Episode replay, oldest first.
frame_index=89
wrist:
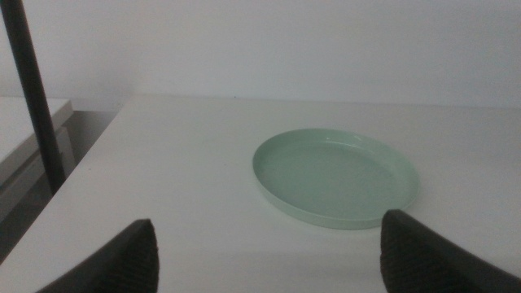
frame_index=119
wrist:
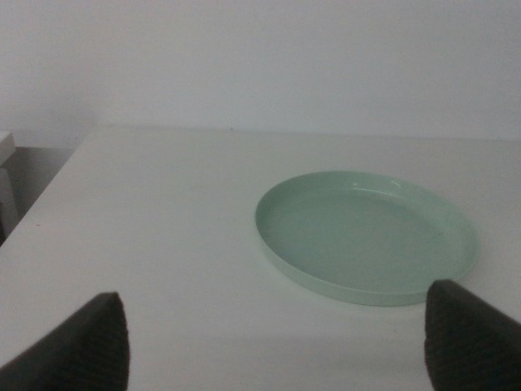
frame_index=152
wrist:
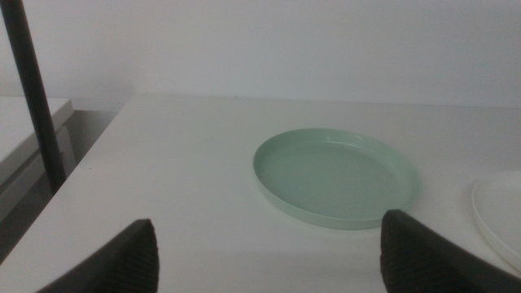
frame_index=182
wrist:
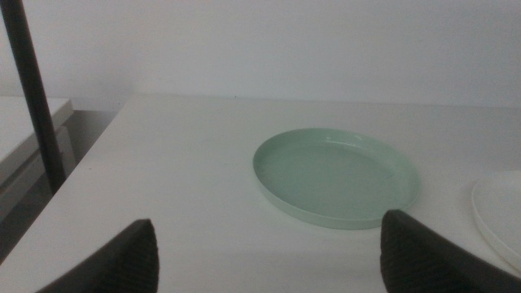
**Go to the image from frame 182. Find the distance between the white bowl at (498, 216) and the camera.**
Around 14.8 in.

